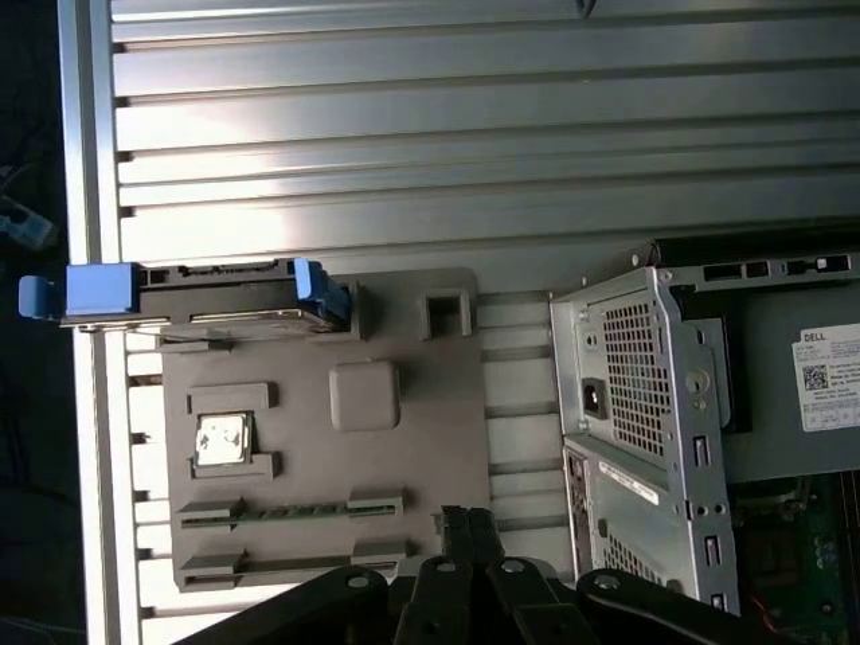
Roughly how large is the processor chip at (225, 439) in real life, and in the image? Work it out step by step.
Real size ≈ 3.4 cm
Edge pixels: (196, 439), (249, 439)
Size in the image = 249 − 196 = 53 px
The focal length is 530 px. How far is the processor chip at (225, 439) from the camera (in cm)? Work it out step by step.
Depth = focal length × real size ÷ size in the image = 530 × 3.4 ÷ 53 = 34.0 cm
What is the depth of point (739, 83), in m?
0.387
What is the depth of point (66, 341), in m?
1.141
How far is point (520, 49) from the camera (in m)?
0.384
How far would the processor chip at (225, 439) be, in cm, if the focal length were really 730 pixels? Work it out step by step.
Depth = focal length × real size ÷ size in the image = 730 × 3.4 ÷ 53 = 46.8 cm
